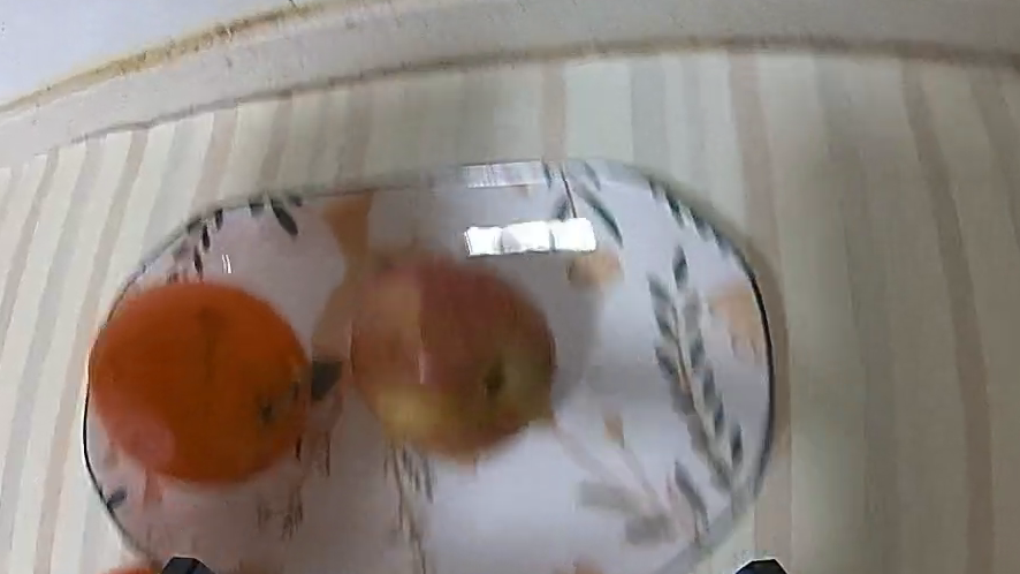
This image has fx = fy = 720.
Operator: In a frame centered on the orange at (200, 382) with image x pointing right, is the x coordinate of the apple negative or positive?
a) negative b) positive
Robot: b
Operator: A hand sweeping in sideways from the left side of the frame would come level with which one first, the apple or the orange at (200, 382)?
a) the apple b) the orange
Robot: b
